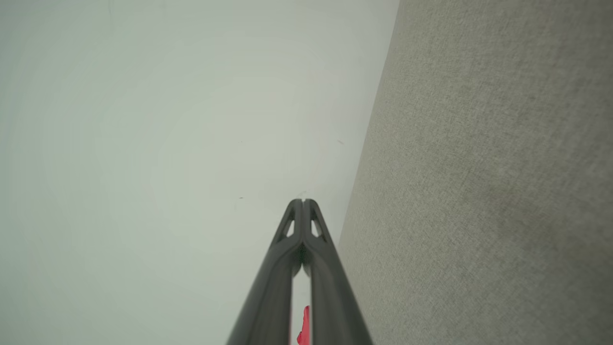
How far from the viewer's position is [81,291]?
60.4 cm

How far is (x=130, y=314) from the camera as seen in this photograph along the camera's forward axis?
2.135ft

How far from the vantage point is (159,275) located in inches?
25.14

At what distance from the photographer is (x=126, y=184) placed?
0.572 metres

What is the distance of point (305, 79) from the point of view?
504 millimetres

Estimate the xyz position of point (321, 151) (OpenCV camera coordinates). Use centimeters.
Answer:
(3.6, -9.5, 57.9)

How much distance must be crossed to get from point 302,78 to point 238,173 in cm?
27.1

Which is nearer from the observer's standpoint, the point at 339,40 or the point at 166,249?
the point at 339,40

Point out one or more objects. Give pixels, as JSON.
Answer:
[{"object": "garment", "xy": [303, 330]}]

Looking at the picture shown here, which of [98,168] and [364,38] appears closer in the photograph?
[364,38]

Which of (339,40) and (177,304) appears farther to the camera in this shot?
(177,304)

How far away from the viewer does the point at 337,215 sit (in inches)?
26.21

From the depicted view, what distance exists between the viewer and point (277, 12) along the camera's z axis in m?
0.448

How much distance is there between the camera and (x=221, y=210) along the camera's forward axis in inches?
24.15

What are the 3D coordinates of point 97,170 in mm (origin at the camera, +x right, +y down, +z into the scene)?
(-509, -46, 552)

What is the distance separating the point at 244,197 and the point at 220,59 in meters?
0.317

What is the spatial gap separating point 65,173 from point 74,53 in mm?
273

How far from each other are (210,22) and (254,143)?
256 millimetres
